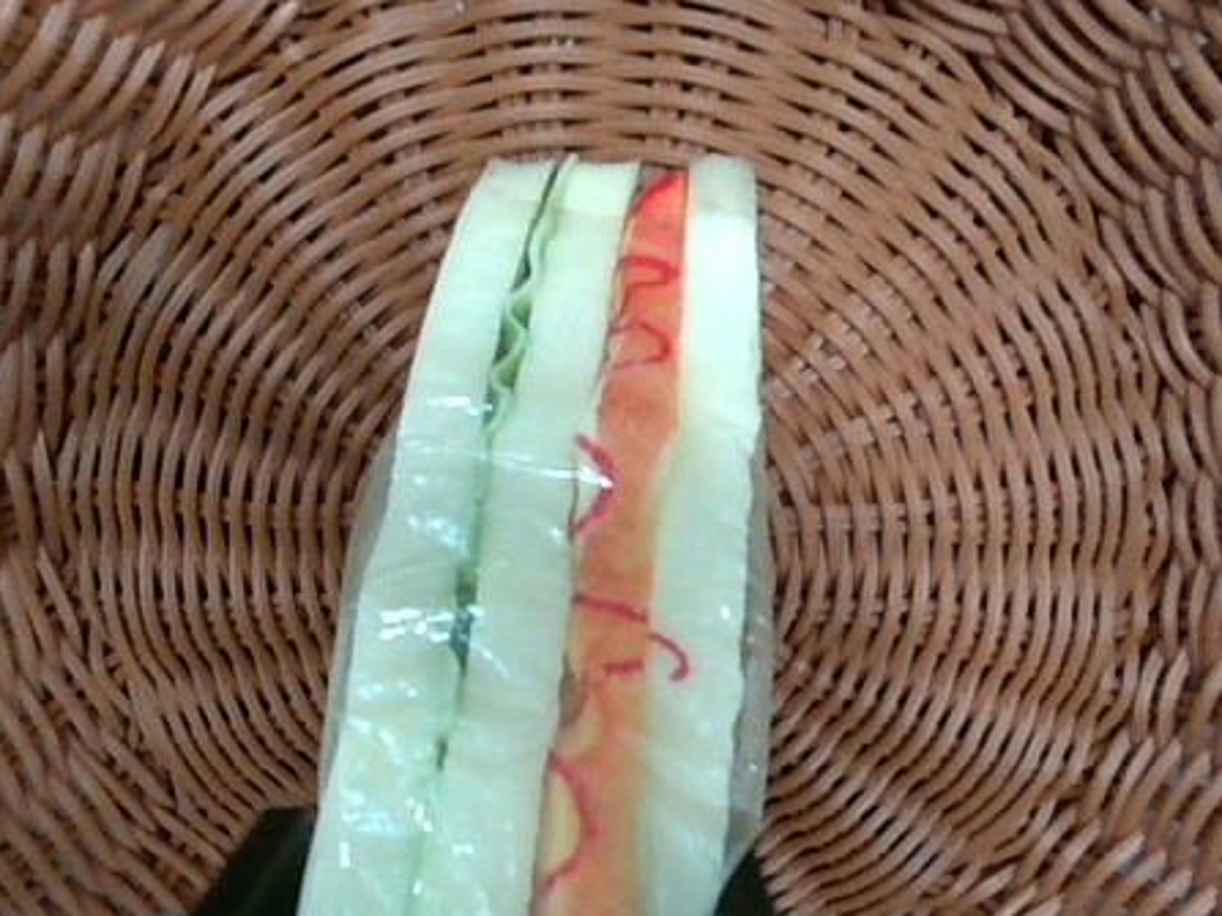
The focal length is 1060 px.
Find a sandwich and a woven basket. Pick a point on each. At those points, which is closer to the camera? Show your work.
Sandwich: pixel (550, 665), depth ≈ 13.0 cm
Woven basket: pixel (31, 392), depth ≈ 20.3 cm
Compare the depths: 13.0 < 20.3
Answer: sandwich
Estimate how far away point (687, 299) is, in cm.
15.7
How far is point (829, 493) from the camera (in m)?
0.203
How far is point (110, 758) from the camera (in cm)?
22.5
